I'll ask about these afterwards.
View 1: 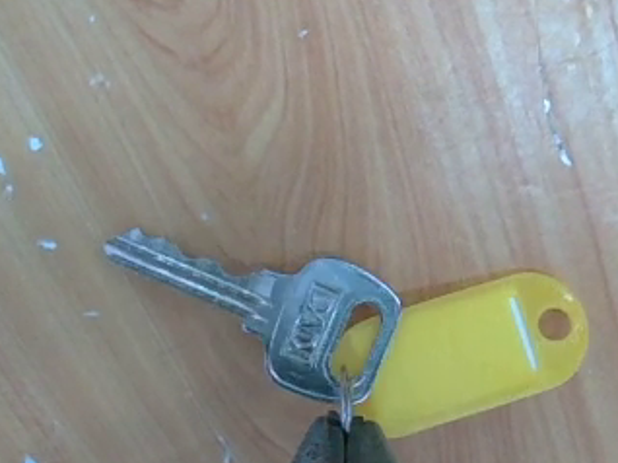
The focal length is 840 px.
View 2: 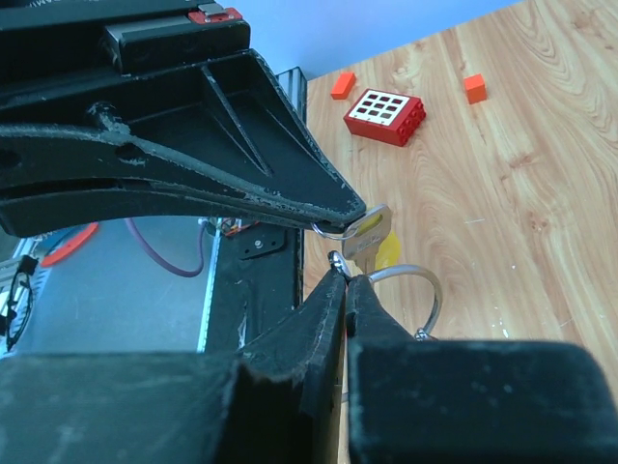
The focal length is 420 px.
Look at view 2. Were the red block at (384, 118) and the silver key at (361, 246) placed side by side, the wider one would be the red block.
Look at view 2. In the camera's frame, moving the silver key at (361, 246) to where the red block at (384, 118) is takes 2.9 centimeters to the right, 15.7 centimeters up and 39.8 centimeters forward.
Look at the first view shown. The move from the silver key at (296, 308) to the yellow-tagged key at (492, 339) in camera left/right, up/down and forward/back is 3.6 centimeters to the right, 0.6 centimeters down and 0.3 centimeters forward.
